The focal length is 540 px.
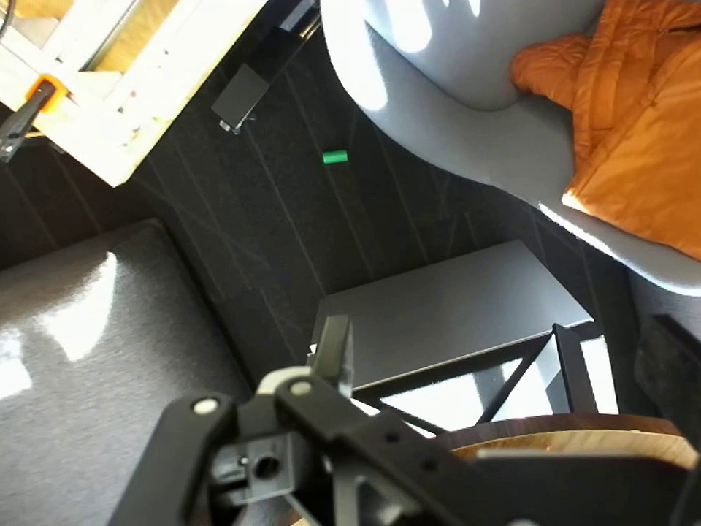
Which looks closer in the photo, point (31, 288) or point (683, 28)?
point (683, 28)

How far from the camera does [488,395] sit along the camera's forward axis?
0.93 meters

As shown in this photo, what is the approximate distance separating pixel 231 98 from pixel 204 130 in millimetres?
160

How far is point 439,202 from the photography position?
4.671 ft

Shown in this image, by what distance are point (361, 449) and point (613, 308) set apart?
61.99 inches

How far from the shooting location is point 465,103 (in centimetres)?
99.1

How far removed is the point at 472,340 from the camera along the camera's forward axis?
3.180ft

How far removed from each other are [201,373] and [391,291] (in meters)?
0.49

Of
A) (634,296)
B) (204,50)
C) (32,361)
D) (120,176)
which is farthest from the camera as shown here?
(634,296)

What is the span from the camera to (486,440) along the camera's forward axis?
439 millimetres

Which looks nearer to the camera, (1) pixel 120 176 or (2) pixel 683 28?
(1) pixel 120 176

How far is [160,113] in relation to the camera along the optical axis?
63.2 centimetres

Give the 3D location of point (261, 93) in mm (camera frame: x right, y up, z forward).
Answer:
(-198, 384, 1239)

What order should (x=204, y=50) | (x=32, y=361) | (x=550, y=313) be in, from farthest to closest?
(x=32, y=361) > (x=550, y=313) > (x=204, y=50)

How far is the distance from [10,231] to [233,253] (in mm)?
552

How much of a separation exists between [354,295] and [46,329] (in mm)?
681

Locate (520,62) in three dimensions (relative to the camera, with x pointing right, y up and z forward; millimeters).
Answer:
(304, 359, 938)

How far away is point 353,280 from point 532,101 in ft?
2.35

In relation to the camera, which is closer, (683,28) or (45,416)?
(683,28)

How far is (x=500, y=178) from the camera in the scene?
3.081 ft

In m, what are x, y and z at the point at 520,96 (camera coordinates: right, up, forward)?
(0.317, 0.311, 0.980)

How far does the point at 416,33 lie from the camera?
0.95m

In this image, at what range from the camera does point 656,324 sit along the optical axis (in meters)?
0.14
